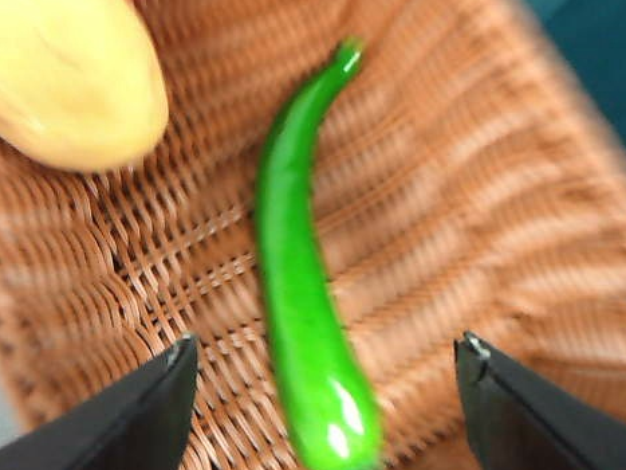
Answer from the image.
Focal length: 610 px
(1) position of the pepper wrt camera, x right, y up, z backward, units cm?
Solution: (-0.9, -2.4, -21.3)
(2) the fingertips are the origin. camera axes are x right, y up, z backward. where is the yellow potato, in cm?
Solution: (-9.1, 8.4, -5.5)
